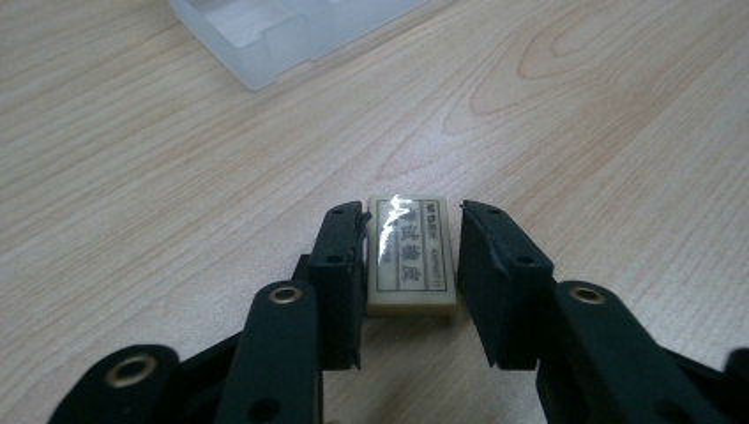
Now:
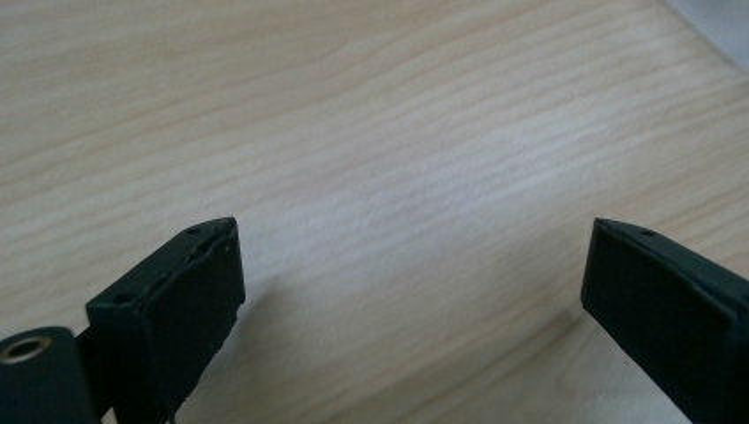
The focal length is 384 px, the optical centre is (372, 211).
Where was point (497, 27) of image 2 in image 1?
[30, 105]
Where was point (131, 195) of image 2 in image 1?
out of view
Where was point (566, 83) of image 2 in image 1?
[84, 145]
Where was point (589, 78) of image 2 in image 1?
[109, 134]
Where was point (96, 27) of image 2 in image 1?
out of view
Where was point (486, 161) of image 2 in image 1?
out of view
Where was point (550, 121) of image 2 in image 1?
[53, 186]
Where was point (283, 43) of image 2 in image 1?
out of view
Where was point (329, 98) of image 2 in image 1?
out of view
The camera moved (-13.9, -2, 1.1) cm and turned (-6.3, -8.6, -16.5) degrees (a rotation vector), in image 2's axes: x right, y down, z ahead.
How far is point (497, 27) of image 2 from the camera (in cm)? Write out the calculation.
In image 1: (30, 105)
Lens distortion: small
Corrected for the turn = (30, 105) rotated by (6.3, 8.6, 16.5) degrees = (154, -8)
Disparity in x = 154 - 497 = -343 px
Pixels from centre = 154 - 372 = -218 px
Depth = (focal length * move right - pixels from centre * move ahead) / disparity = (384 * (-13.9) - (-218) * 1.1) / (-343) = (-5337.6 - (-239.8)) / (-343) = -5097.8 / (-343) = 14.9 cm
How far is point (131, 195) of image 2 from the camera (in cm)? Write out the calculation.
In image 1: out of view, so can't triangulate
Estimated depth ≈ 11.7 cm
